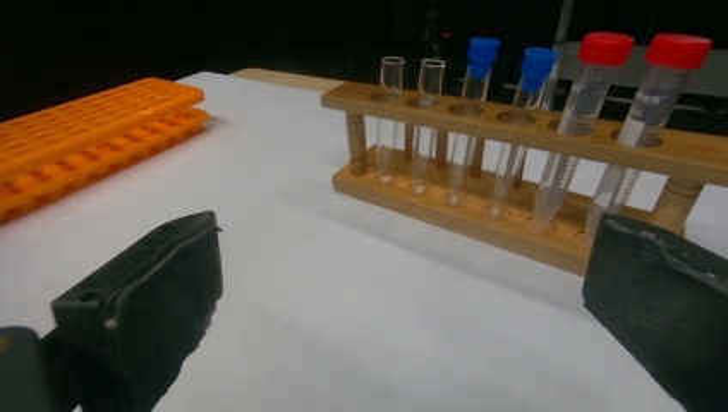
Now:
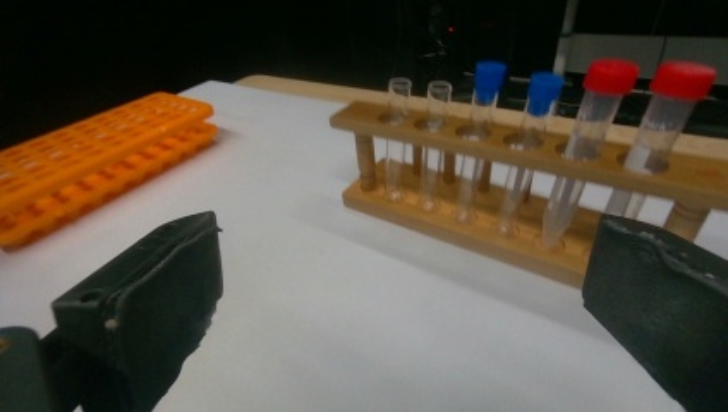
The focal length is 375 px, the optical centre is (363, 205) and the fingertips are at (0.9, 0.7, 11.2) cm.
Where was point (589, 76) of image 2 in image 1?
[583, 47]
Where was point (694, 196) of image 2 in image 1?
[688, 170]
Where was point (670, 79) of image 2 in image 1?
[665, 49]
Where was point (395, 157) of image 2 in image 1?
[386, 143]
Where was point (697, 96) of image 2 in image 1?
[692, 68]
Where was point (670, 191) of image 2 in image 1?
[664, 165]
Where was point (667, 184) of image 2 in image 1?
[660, 158]
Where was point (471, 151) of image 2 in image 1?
[463, 129]
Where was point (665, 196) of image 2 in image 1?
[658, 172]
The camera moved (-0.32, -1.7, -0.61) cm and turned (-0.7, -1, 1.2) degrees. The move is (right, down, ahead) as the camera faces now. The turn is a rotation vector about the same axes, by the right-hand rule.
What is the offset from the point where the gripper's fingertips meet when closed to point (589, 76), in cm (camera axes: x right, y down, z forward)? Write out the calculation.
In image 1: (583, 47)
Lens distortion: small
Corrected for the turn = (583, 47) rotated by (0.7, 1, -1.2) degrees = (590, 35)
Disparity in y = 35 - 76 = -41 px
Pixels from centre = 35 - 205 = -170 px
Depth = (focal length * move down - pixels from centre * move ahead) / disparity = (375 * (-1.7) - (-170) * (-0.61)) / (-41) = (-637.5 - 103.7) / (-41) = -741.2 / (-41) = 18.1 cm
Right of the camera ~ 11.1 cm
Down from the camera ~ -6.3 cm
From the fingertips = (right, down, depth) - fingertips = (11.1, -6.3, 18.1) - (0.9, 0.7, 11.2) = (10.2, -7.0, 6.9) cm
Between the fingers? no
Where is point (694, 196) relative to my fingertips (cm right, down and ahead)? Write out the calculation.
In image 1: (688, 170)
Lens distortion: small
Corrected for the turn = (688, 170) rotated by (0.7, 1, -1.2) degrees = (699, 158)
Disparity in y = 158 - 196 = -38 px
Pixels from centre = 158 - 205 = -47 px
Depth = (focal length * move down - pixels from centre * move ahead) / disparity = (375 * (-1.7) - (-47) * (-0.61)) / (-38) = (-637.5 - 28.67) / (-38) = -666.17 / (-38) = 17.5 cm
Right of the camera ~ 15.6 cm
Down from the camera ~ -0.4 cm
From the fingertips = (right, down, depth) - fingertips = (15.6, -0.4, 17.5) - (0.9, 0.7, 11.2) = (14.7, -1.1, 6.3) cm
Between the fingers? no
